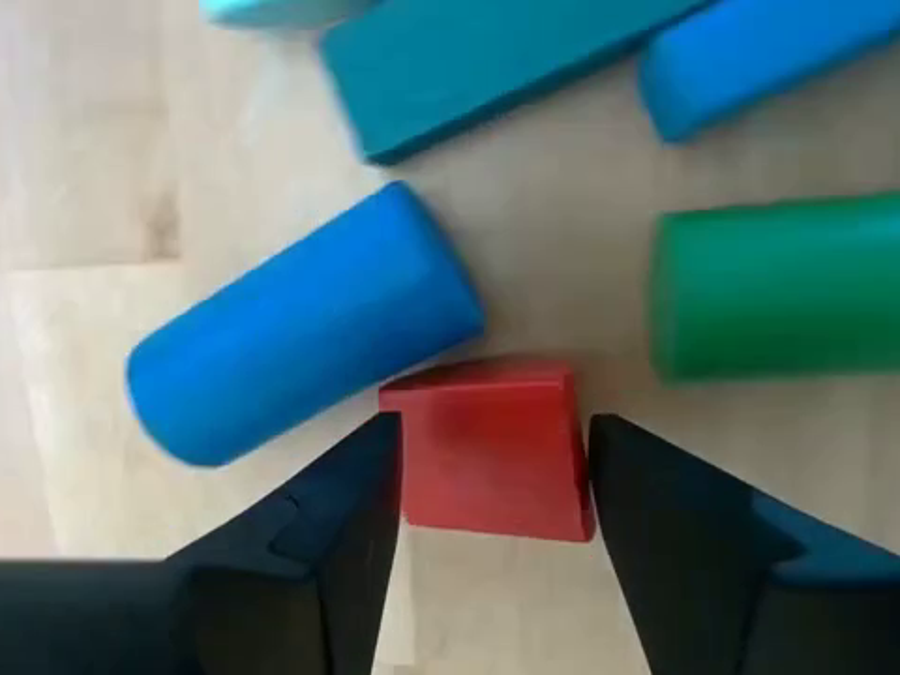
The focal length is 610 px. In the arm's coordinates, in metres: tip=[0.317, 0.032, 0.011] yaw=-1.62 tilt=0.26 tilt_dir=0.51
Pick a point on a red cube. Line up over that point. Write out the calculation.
Red cube: pixel (495, 480)
Going straight down, the gripper lands at: (499, 449)
Offset right in the image ~ -0.001 m
Offset up in the image ~ -0.005 m
Image right, in the arm's axes = (cos(yaw), sin(yaw)) = (cos(-1.62), sin(-1.62)) = (-0.049, -0.999)
Image up, in the arm's axes = (-sin(yaw), cos(yaw)) = (0.999, -0.049)
Move = offset right * image right + offset up * image up = -0.001 * (-0.049, -0.999) + (-0.005) * (0.999, -0.049) = (-0.005, 0.001) m
New position = tip + move = (0.317, 0.032) + (-0.005, 0.001) = (0.312, 0.033) m
Distance to move = sqrt((-0.005)**2 + 0.001**2) = 0.005 m
Lined up before the move (within 0.02 m)? 0.005 < 0.02, so yes
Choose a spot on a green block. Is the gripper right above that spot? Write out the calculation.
Green block: pixel (435, 62)
Going straight down, the gripper lands at: (499, 449)
Offset right in the image ~ -0.011 m
Offset up in the image ~ 0.068 m
Image right, in the arm's axes = (cos(yaw), sin(yaw)) = (cos(-1.62), sin(-1.62)) = (-0.049, -0.999)
Image up, in the arm's axes = (-sin(yaw), cos(yaw)) = (0.999, -0.049)
Move = offset right * image right + offset up * image up = -0.011 * (-0.049, -0.999) + 0.068 * (0.999, -0.049) = (0.068, 0.008) m
New position = tip + move = (0.317, 0.032) + (0.068, 0.008) = (0.385, 0.040) m
Distance to move = sqrt(0.068**2 + 0.008**2) = 0.068 m
Lined up (within 0.02 m)? 0.068 >= 0.02, so no
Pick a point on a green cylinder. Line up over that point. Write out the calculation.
Green cylinder: pixel (882, 282)
Going straight down, the gripper lands at: (499, 449)
Offset right in the image ~ 0.056 m
Offset up in the image ~ 0.030 m
Image right, in the arm's axes = (cos(yaw), sin(yaw)) = (cos(-1.62), sin(-1.62)) = (-0.049, -0.999)
Image up, in the arm's axes = (-sin(yaw), cos(yaw)) = (0.999, -0.049)
Move = offset right * image right + offset up * image up = 0.056 * (-0.049, -0.999) + 0.030 * (0.999, -0.049) = (0.027, -0.057) m
New position = tip + move = (0.317, 0.032) + (0.027, -0.057) = (0.344, -0.025) m
Distance to move = sqrt(0.027**2 + (-0.057)**2) = 0.063 m
Lined up before the move (within 0.02 m)? 0.063 >= 0.02, so no
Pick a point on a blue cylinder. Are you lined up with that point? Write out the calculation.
Blue cylinder: pixel (357, 302)
Going straight down, the gripper lands at: (499, 449)
Offset right in the image ~ -0.023 m
Offset up in the image ~ 0.027 m
Image right, in the arm's axes = (cos(yaw), sin(yaw)) = (cos(-1.62), sin(-1.62)) = (-0.049, -0.999)
Image up, in the arm's axes = (-sin(yaw), cos(yaw)) = (0.999, -0.049)
Move = offset right * image right + offset up * image up = -0.023 * (-0.049, -0.999) + 0.027 * (0.999, -0.049) = (0.028, 0.022) m
New position = tip + move = (0.317, 0.032) + (0.028, 0.022) = (0.345, 0.054) m
Distance to move = sqrt(0.028**2 + 0.022**2) = 0.036 m
Lined up (within 0.02 m)? 0.036 >= 0.02, so no
